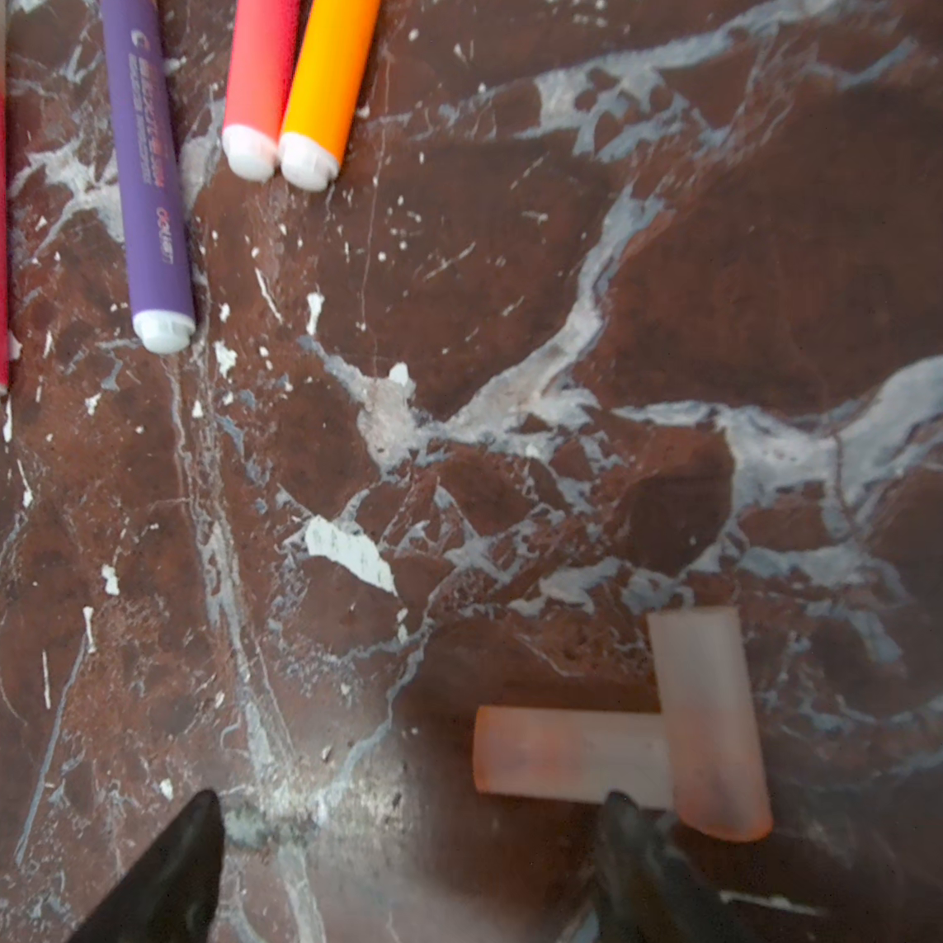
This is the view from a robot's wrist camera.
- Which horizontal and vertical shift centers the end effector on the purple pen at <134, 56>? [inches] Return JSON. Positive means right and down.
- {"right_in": -2.8, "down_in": -4.7}
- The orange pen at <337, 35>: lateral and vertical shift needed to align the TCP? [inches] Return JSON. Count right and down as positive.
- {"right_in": -0.5, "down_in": -4.7}
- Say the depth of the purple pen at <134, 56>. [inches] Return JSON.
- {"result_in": 6.0}
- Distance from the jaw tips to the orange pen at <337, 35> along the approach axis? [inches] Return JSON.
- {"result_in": 4.1}
